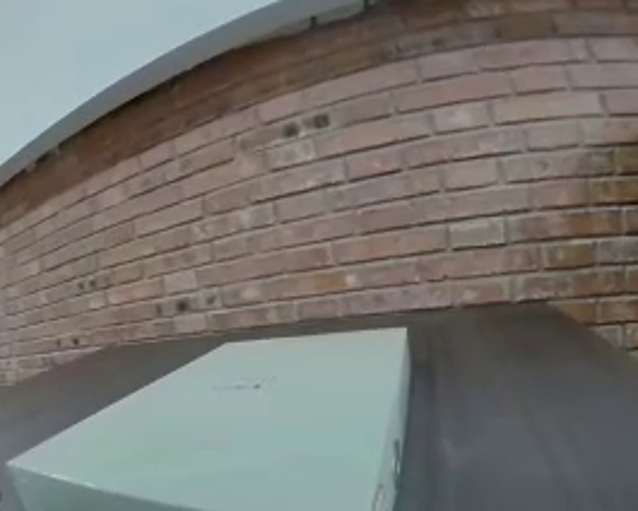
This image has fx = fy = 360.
Next: pixel [535, 215] or pixel [172, 300], which is closer to the camera?
Options: pixel [535, 215] | pixel [172, 300]
Answer: pixel [535, 215]
Next: pixel [449, 471] or pixel [263, 143], which is closer to the camera?
Options: pixel [449, 471] | pixel [263, 143]
Answer: pixel [449, 471]
Next: pixel [51, 225] or pixel [302, 78], which is closer to the camera?
Options: pixel [302, 78] | pixel [51, 225]
Answer: pixel [302, 78]
